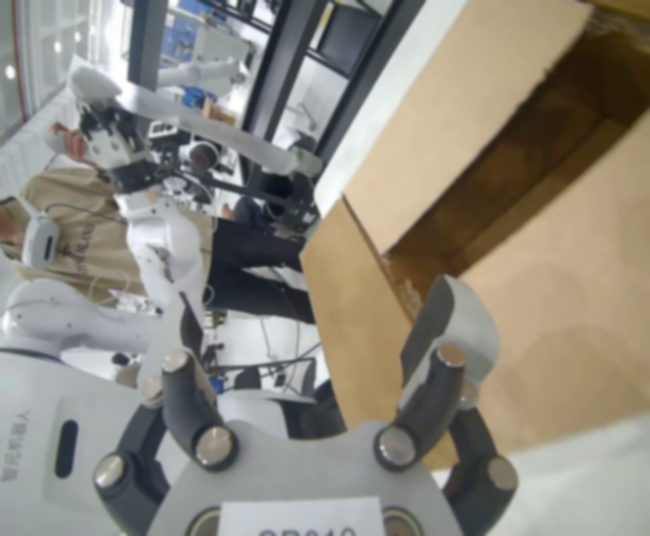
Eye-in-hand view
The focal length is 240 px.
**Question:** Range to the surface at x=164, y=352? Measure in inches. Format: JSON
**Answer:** {"answer_in": 3.4}

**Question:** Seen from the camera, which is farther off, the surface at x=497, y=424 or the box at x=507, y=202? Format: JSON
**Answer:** {"answer": "box at x=507, y=202"}

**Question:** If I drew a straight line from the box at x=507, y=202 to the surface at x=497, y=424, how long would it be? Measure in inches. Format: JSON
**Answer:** {"answer_in": 10.2}

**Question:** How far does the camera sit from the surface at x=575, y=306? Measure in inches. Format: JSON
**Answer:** {"answer_in": 4.4}

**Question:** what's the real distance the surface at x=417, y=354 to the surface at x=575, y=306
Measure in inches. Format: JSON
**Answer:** {"answer_in": 3.8}

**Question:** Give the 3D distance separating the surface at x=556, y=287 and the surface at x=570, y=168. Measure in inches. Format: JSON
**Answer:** {"answer_in": 8.8}

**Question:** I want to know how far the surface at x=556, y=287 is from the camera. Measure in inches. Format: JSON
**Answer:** {"answer_in": 4.7}

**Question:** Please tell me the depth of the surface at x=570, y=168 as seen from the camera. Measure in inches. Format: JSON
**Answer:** {"answer_in": 9.4}

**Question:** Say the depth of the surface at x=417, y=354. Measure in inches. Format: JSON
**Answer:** {"answer_in": 3.4}

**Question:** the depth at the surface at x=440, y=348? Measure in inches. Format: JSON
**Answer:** {"answer_in": 3.0}

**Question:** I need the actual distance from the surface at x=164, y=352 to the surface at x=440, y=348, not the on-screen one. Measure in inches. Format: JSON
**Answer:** {"answer_in": 3.7}

